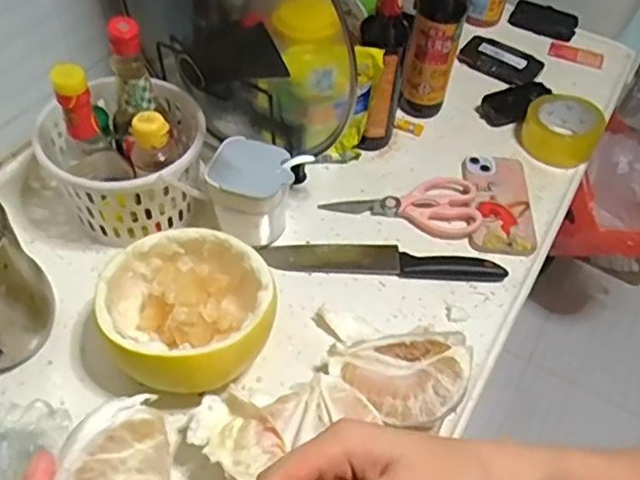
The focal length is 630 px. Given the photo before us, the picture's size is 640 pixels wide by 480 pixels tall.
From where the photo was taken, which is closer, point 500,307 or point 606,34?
point 500,307

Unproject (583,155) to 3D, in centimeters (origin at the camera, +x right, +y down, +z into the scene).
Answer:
(35.7, -11.5, 84.5)

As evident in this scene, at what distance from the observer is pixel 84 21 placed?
720mm

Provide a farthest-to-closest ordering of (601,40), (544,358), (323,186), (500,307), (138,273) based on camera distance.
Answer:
1. (544,358)
2. (601,40)
3. (323,186)
4. (500,307)
5. (138,273)

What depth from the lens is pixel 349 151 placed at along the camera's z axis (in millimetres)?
821

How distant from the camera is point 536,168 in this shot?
0.838 m

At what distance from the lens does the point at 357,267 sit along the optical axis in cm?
72.2

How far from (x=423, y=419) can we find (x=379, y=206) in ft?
0.974

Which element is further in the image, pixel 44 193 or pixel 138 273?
pixel 44 193

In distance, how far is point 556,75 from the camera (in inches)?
39.03

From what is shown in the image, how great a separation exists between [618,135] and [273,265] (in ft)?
2.815

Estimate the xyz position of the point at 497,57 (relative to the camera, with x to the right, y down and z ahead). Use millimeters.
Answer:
(281, -289, 991)

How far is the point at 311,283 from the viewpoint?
2.307 feet

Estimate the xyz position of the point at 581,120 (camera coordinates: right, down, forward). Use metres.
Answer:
(0.365, -0.168, 0.873)

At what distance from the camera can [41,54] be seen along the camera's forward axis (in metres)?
0.712

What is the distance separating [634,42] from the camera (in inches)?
62.45

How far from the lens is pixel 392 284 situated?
2.335ft

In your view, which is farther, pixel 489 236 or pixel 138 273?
pixel 489 236

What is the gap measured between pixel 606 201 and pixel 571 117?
1.416 feet

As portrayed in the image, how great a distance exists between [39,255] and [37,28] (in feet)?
0.824

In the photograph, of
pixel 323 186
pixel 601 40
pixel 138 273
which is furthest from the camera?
pixel 601 40

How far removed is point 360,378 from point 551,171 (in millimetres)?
423

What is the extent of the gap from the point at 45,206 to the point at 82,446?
0.573 meters
